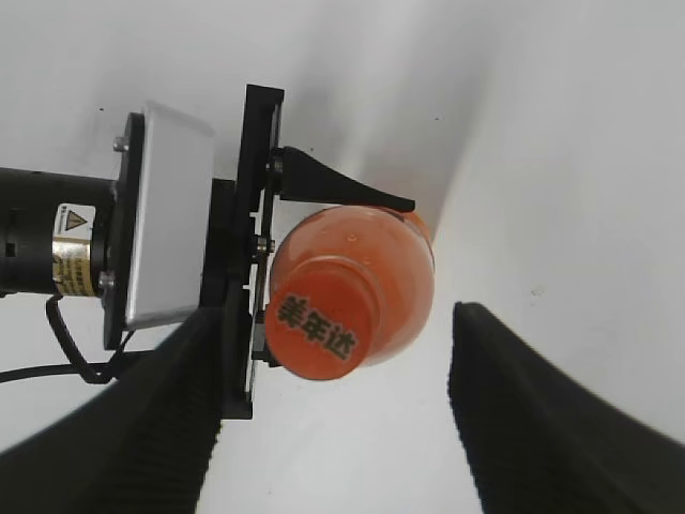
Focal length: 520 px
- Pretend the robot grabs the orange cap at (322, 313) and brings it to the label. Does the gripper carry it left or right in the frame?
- Left.
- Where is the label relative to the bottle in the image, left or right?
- Left.
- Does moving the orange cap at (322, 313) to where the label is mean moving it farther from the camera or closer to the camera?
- Farther.
